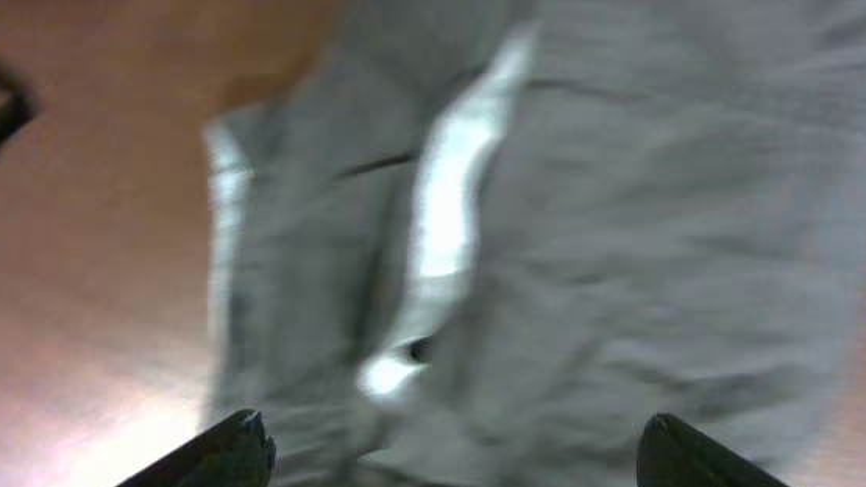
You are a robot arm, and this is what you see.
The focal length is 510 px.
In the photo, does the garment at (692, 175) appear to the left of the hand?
No.
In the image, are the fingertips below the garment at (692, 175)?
Yes.
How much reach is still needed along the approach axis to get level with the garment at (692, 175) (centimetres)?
16.2 centimetres from the fingertips.
